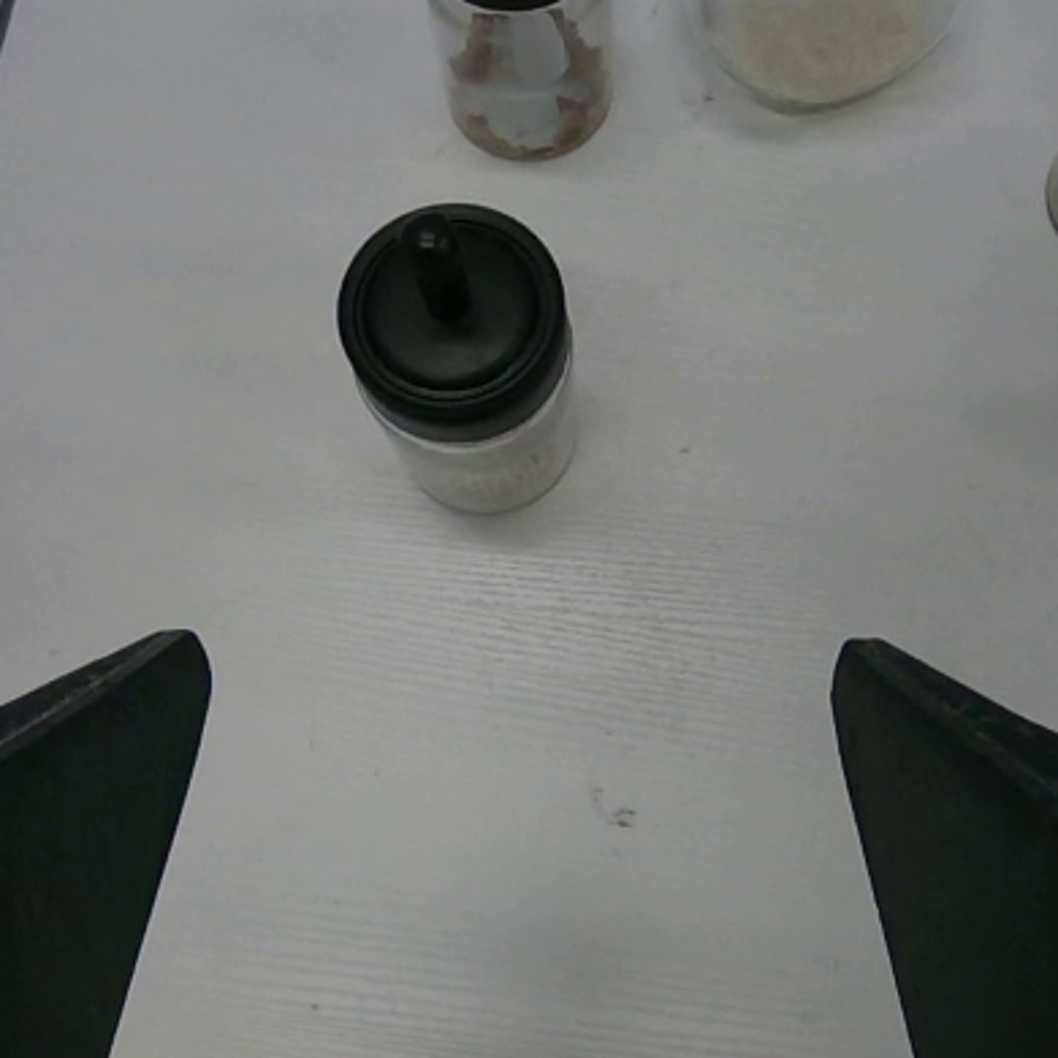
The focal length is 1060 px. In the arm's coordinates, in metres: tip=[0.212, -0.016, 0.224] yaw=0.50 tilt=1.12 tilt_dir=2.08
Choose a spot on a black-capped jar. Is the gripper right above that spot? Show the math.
Black-capped jar: at (457, 343)
Where the gripper would land: (556, 733)
Gap right in the image ~ -0.023 m
Gap up in the image ~ 0.095 m
Image right, in the arm's axes = (cos(yaw), sin(yaw)) = (cos(0.50), sin(0.50)) = (0.878, 0.479)
Image up, in the arm's axes = (-sin(yaw), cos(yaw)) = (-0.479, 0.878)
Move = gap right * image right + gap up * image up = -0.023 * (0.878, 0.479) + 0.095 * (-0.479, 0.878) = (-0.066, 0.072) m
Target = tip + move = (0.212, -0.016) + (-0.066, 0.072) = (0.146, 0.056) m
Distance to move = sqrt((-0.066)**2 + 0.072**2) = 0.098 m
Lined up (within 0.02 m)? 0.098 >= 0.02, so no
